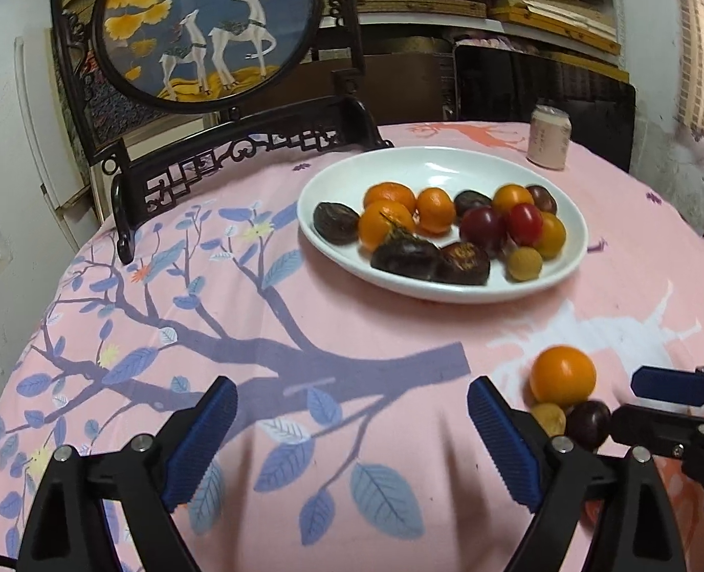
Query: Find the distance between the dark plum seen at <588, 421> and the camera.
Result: About 4.2 inches
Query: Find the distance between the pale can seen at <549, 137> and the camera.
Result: About 13.7 inches
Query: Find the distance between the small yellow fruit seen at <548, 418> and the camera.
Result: About 4.6 inches
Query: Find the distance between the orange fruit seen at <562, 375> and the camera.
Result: About 5.0 inches
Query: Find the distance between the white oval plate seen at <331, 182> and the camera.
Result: About 11.8 inches
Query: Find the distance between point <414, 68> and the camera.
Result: About 35.8 inches
